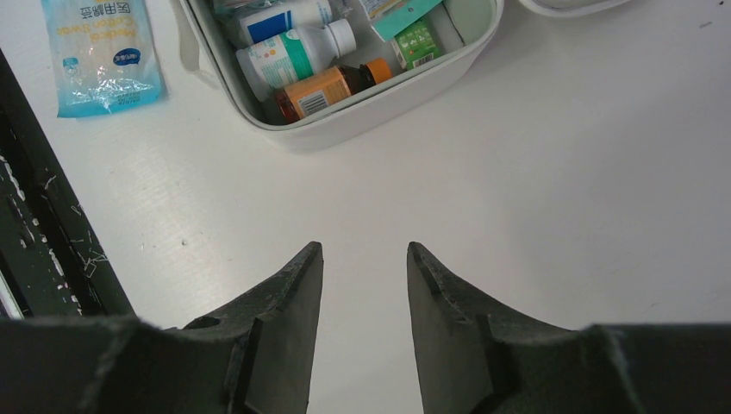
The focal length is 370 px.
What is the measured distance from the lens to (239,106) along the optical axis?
27.4 cm

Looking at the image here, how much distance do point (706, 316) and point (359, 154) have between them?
373 mm

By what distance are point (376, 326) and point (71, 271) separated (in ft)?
0.954

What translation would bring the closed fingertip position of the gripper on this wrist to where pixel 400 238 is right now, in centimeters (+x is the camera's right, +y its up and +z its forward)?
(3.2, -1.2, 20.3)

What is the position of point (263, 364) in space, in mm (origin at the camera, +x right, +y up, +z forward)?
(-19, -28, 65)

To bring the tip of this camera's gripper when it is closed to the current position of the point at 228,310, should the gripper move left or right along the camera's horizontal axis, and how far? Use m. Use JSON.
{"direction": "left", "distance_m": 0.030}

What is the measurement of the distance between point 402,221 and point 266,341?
11.46 inches

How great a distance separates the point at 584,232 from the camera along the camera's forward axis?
359mm

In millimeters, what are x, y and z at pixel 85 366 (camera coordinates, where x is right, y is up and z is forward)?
(-24, -14, 32)

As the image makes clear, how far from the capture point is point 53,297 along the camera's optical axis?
1.108ft

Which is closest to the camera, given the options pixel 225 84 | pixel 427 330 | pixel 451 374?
pixel 451 374

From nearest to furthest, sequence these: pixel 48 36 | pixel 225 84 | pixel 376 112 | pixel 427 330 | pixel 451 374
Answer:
pixel 451 374, pixel 427 330, pixel 225 84, pixel 376 112, pixel 48 36

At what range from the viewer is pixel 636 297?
0.357 m

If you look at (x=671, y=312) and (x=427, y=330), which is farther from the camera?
(x=671, y=312)

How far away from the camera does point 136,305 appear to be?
0.343 m

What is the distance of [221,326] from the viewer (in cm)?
7.0

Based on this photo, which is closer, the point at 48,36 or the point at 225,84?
the point at 225,84

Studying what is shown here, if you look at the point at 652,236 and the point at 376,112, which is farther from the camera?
the point at 652,236

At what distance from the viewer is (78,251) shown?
0.348 m

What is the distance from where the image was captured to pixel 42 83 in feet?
1.147

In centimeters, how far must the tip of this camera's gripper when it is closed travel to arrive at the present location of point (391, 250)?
20.5

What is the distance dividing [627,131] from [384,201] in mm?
254

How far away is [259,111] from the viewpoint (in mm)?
325

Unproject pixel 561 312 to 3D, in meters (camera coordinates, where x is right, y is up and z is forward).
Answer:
(0.185, -0.101, 0.354)

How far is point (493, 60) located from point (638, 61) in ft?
0.487

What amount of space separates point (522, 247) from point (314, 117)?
0.230 meters

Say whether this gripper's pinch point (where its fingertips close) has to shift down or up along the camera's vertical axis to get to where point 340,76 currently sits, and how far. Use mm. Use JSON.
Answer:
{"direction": "up", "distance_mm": 125}
